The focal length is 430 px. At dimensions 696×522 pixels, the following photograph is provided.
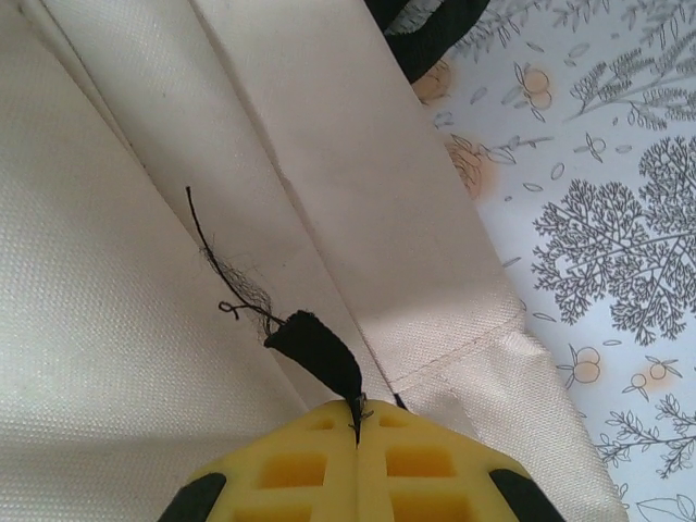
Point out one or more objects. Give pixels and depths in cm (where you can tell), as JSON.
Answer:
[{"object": "loose black thread", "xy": [218, 261]}, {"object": "printed cloth", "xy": [608, 218], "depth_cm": 17.6}, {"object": "cream cloth", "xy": [162, 326]}]

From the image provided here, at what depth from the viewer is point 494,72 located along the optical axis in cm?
17.4

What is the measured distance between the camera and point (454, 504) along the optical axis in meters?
0.058

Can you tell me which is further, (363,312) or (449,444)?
(363,312)

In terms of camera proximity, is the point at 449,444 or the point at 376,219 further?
the point at 376,219

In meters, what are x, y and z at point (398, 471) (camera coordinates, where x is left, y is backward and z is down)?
(-0.008, -0.072, 0.036)

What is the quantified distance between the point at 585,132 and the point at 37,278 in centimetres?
19.4

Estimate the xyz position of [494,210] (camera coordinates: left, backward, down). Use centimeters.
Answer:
(-5.9, -17.5, -2.1)

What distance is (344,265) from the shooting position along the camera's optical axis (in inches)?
6.32

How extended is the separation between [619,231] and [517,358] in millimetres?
70

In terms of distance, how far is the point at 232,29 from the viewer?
0.522 ft

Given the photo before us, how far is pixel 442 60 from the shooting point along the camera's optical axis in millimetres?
174

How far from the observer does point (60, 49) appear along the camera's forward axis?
5.77 inches

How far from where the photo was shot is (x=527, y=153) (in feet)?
0.573

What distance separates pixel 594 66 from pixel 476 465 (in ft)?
0.583

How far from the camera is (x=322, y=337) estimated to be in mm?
91
